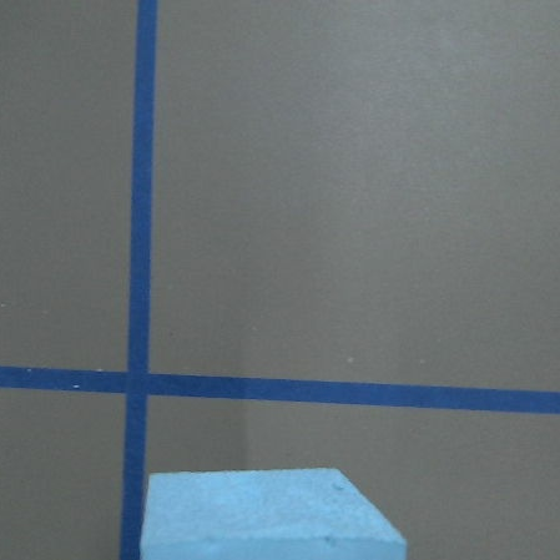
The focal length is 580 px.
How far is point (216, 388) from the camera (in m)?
0.27
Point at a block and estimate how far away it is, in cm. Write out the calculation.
Position in the image: (262, 533)
Edge pixels: (142, 533), (398, 533)
Size in pixels = 398 - 142 = 256 px
Physical size ≈ 5.5 cm
Depth = focal length * physical size / size in pixels = 580 * 5.5 / 256 = 12.5 cm
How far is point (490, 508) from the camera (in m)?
0.26
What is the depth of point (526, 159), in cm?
27.3
